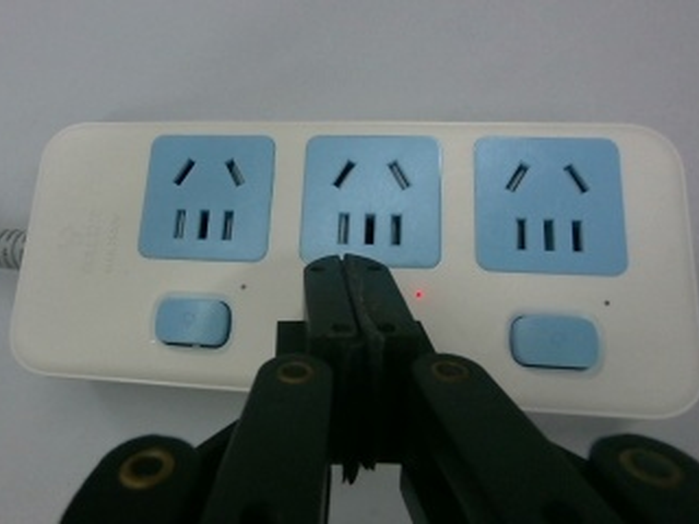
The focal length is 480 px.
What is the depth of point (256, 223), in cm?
12.0
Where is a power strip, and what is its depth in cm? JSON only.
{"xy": [520, 219], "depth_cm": 11.3}
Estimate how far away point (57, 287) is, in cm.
12.3
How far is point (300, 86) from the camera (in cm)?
16.3
